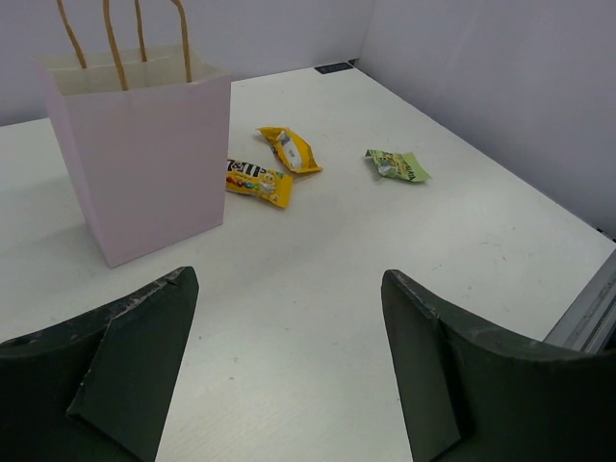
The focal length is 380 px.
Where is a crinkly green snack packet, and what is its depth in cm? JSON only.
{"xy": [392, 164], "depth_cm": 65.2}
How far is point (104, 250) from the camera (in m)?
0.415
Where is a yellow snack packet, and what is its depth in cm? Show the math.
Location: (290, 148)
Edges: (279, 159), (301, 139)
Apparent size = √((301 - 279)² + (159 - 139)²) = 30 px
Physical size ≈ 4.9 cm
Depth = focal length · physical size / apparent size = 380 · 4.9 / 30 = 62.1 cm
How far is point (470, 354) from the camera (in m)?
0.071
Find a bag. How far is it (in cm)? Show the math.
Location: (140, 115)
Edges: (59, 142), (230, 84)
Apparent size = √((230 - 59)² + (142 - 84)²) = 181 px
Physical size ≈ 17.1 cm
Depth = focal length · physical size / apparent size = 380 · 17.1 / 181 = 35.9 cm
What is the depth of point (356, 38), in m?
0.920
